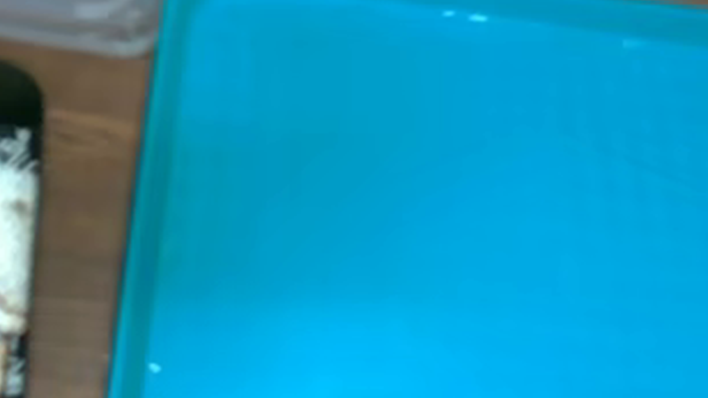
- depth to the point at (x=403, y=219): 378 mm
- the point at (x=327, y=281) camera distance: 354 mm
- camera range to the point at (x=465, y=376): 351 mm
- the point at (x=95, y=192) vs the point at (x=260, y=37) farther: the point at (x=260, y=37)
